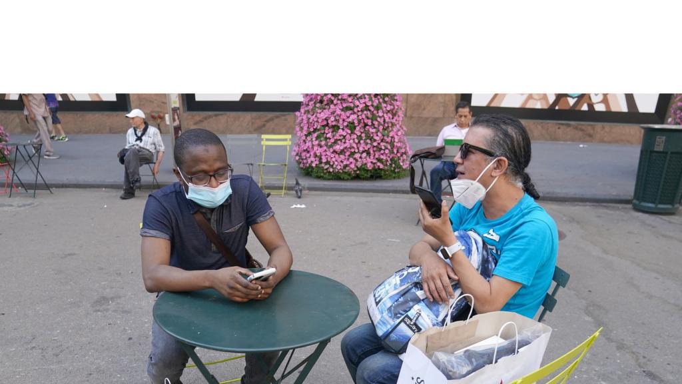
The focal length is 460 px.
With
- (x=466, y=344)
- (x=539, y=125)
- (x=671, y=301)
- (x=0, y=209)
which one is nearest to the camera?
(x=466, y=344)

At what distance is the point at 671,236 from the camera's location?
18.6 ft

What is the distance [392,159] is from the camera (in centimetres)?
832

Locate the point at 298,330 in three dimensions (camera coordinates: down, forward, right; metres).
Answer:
(0.53, 1.78, -0.16)

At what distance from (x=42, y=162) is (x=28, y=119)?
418 cm

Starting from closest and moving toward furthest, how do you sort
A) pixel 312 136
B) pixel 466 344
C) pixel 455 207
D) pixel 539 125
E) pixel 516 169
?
pixel 466 344, pixel 516 169, pixel 455 207, pixel 312 136, pixel 539 125

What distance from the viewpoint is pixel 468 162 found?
196 cm

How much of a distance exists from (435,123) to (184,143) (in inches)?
436

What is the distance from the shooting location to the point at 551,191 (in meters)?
7.52

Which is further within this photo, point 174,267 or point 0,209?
point 0,209

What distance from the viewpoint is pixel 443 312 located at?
5.90 ft

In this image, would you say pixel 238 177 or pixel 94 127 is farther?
pixel 94 127

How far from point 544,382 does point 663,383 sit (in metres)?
0.69

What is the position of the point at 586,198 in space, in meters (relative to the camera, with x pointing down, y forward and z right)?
(0.10, 7.30, 3.89)

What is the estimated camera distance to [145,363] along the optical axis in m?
3.03

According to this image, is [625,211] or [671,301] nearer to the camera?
[671,301]

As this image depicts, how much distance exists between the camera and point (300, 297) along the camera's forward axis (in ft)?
6.75

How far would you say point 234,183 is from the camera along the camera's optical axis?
92.7 inches

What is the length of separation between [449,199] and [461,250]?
5135 mm

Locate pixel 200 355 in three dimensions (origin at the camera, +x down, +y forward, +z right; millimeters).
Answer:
(1100, 3115, -947)

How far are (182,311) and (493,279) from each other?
4.12 feet

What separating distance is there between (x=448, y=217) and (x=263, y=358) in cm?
121

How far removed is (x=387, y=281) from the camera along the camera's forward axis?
6.43 feet
